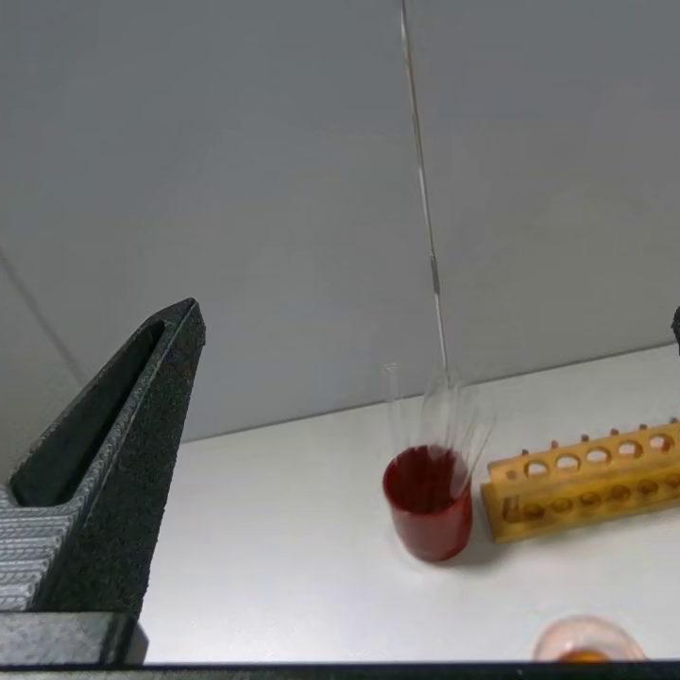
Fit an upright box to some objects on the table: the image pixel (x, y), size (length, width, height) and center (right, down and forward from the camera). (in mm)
- red cup: [426, 489]; [80, 78, 96]; [87, 161, 580] mm

